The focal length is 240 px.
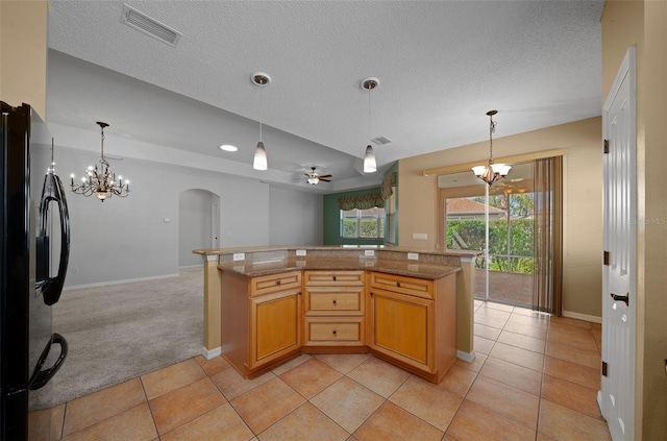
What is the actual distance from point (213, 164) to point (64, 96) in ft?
8.75

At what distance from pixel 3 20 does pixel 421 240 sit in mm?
4912

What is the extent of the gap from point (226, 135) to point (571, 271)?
5662 mm

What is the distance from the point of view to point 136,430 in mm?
1481

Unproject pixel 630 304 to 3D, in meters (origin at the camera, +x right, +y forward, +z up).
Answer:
(1.43, 1.14, -0.41)

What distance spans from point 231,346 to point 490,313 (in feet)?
11.5

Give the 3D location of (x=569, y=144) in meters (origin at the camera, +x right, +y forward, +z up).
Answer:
(3.25, 3.25, 1.05)

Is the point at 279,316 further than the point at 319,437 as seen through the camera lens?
Yes

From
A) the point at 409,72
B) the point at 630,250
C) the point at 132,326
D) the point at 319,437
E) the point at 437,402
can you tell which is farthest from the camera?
the point at 132,326

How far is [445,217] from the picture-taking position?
442 cm

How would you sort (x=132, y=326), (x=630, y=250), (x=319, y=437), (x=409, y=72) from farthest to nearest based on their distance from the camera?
(x=132, y=326) → (x=409, y=72) → (x=319, y=437) → (x=630, y=250)

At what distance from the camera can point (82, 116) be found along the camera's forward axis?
3.43 m

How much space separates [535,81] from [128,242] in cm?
720

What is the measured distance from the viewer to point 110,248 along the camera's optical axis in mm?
4902

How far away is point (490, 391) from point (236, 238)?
6.42m

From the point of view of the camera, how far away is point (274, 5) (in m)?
1.45

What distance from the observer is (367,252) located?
2.88 m

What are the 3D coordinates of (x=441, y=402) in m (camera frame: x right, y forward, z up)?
(0.78, 1.71, -1.32)

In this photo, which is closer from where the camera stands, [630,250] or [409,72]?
[630,250]

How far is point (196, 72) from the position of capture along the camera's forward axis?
2.06m

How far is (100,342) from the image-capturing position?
8.33 feet

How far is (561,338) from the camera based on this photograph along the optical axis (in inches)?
106

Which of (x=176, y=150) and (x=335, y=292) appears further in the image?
(x=176, y=150)
